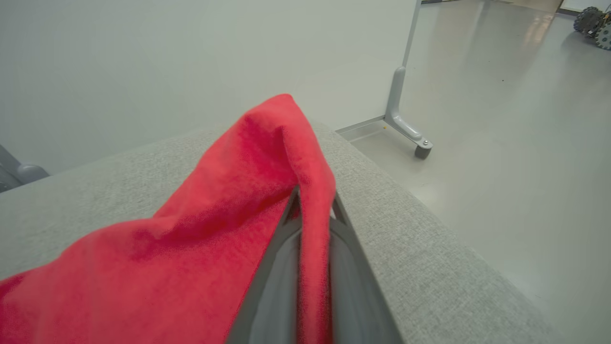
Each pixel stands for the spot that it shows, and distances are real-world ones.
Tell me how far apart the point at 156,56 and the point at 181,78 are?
57 millimetres

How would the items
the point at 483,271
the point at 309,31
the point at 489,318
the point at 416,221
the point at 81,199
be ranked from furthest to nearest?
the point at 309,31
the point at 81,199
the point at 416,221
the point at 483,271
the point at 489,318

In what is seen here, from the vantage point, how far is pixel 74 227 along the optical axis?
0.176 meters

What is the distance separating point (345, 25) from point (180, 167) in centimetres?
51.9

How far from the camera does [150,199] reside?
0.196 m

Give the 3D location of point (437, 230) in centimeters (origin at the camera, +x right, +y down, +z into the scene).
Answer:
(9.5, 4.3, 16.9)

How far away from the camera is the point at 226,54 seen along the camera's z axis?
0.492 meters

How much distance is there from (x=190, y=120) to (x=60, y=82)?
0.227 metres

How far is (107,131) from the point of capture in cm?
47.7

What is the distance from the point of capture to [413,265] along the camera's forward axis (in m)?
0.150

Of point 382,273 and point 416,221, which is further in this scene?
point 416,221

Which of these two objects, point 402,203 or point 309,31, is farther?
point 309,31

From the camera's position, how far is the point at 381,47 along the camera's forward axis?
2.059 ft

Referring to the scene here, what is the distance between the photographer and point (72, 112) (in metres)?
0.430

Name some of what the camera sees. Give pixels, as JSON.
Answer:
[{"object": "red white-trimmed cloth garment", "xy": [228, 191]}]

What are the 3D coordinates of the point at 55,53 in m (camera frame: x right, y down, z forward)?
(-0.418, -0.195, 0.369)

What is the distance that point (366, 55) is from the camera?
627mm

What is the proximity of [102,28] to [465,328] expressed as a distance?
23.44 inches
